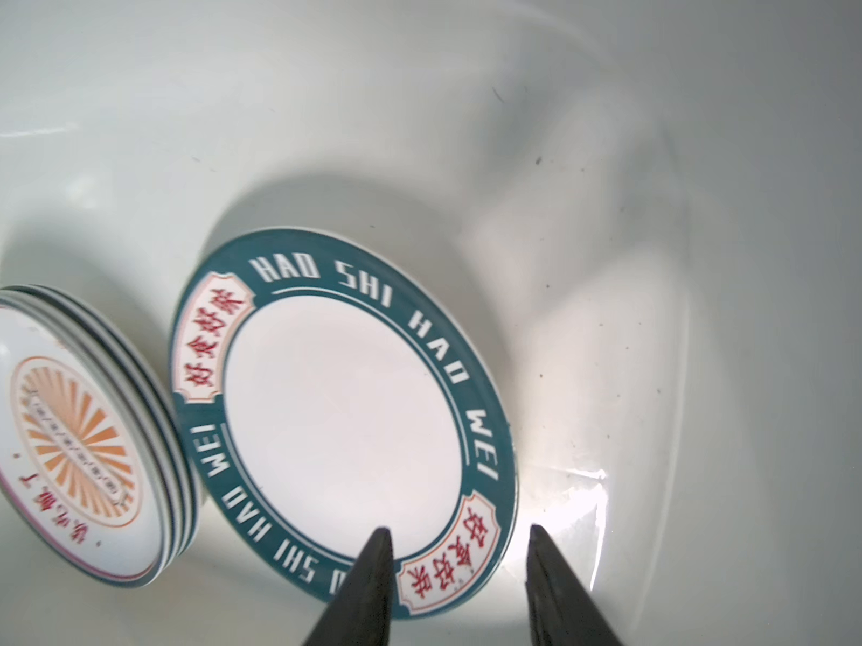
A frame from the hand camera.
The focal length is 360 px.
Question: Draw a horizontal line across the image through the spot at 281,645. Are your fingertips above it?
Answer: Yes

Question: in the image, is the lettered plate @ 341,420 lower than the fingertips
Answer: No

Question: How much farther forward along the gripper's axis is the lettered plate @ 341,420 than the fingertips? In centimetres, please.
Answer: 7.4 cm

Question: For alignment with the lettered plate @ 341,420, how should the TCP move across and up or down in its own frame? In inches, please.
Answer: Left: 2.1 in / down: 0.9 in

